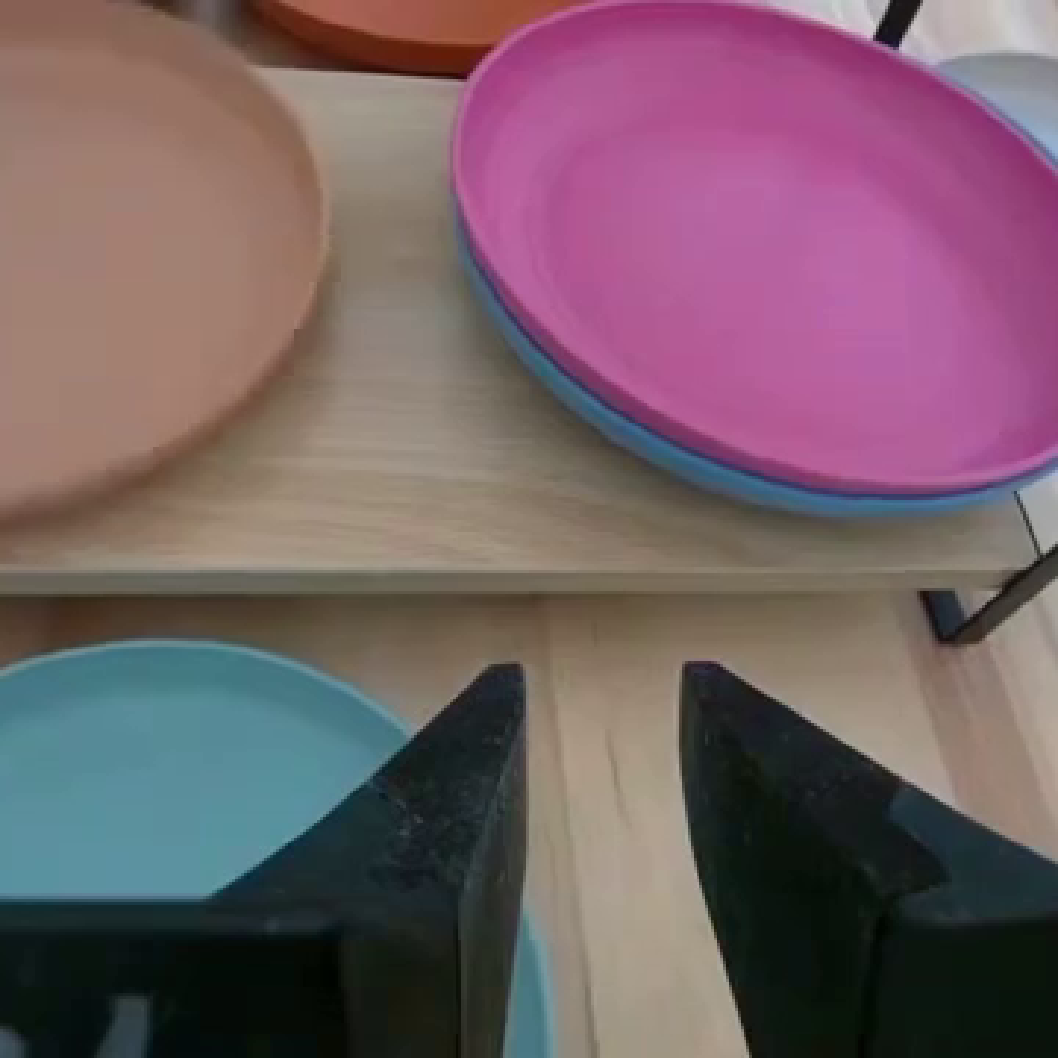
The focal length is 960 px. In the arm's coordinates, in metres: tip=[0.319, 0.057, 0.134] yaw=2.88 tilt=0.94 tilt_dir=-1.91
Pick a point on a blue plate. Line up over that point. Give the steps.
Blue plate: at (695, 465)
Going straight down, the gripper lands at: (501, 936)
Error right in the picture ~ 0.037 m
Error up in the picture ~ 0.091 m
Picture right, in the arm's axes = (cos(yaw), sin(yaw)) = (cos(2.88), sin(2.88)) = (-0.966, 0.259)
Picture up, in the arm's axes = (-sin(yaw), cos(yaw)) = (-0.259, -0.966)
Move = error right * picture right + error up * picture up = 0.037 * (-0.966, 0.259) + 0.091 * (-0.259, -0.966) = (-0.059, -0.078) m
Goal = tip + move = (0.319, 0.057) + (-0.059, -0.078) = (0.260, -0.021) m
Length of the move = sqrt((-0.059)**2 + (-0.078)**2) = 0.098 m
Lined up to begin with (within 0.02 m)? 0.098 >= 0.02, so no
